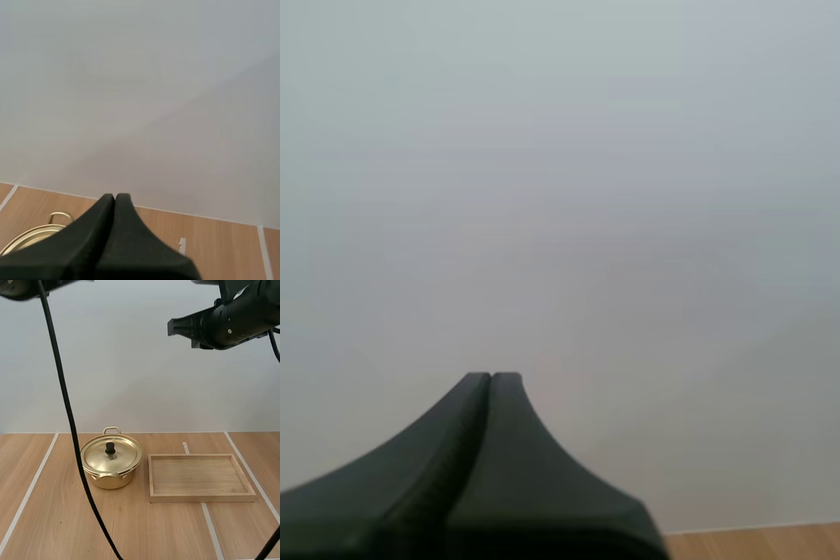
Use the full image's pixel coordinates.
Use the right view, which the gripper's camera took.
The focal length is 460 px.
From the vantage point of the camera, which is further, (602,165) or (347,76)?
(602,165)

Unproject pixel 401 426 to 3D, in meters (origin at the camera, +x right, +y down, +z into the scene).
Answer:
(-0.173, 0.159, 0.484)

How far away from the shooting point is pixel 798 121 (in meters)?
0.392

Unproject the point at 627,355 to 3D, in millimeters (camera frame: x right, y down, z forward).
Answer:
(70, 78, 475)

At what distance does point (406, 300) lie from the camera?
42.2cm

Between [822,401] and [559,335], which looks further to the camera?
[822,401]

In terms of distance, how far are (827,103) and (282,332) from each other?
532mm

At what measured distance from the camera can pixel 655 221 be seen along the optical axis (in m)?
0.416

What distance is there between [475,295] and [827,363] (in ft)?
1.276

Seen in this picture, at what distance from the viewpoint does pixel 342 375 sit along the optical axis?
450mm

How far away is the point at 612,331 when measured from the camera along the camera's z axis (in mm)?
461

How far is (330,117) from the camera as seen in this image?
0.345 meters

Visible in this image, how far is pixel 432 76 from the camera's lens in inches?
13.49

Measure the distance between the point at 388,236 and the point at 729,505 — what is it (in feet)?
1.736

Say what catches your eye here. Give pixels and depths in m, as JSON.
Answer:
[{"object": "pale wall", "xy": [533, 175], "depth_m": 0.386}]

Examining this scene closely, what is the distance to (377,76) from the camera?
0.337 metres

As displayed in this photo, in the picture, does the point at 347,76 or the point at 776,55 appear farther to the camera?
the point at 776,55

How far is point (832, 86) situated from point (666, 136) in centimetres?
14.3
